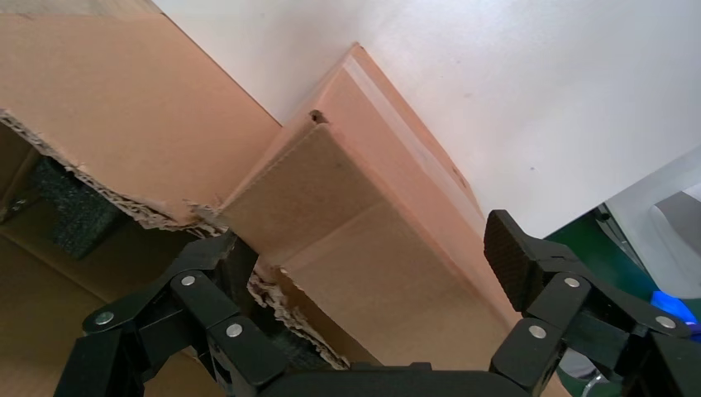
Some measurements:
distance from camera to the spot at (126, 254):
17.4 inches
viewer distance to the spot at (84, 167):
6.1 inches
depth of the spot at (138, 341):
3.7 inches
the spot at (194, 59) depth estimate:
11.2 inches
Euclidean the spot at (194, 59)–the spot at (138, 341):
9.9 inches
the spot at (259, 74) distance from lens:
12.0 inches
measured depth of the spot at (37, 214):
15.5 inches
Euclidean the spot at (126, 254)–the spot at (259, 74):
11.8 inches
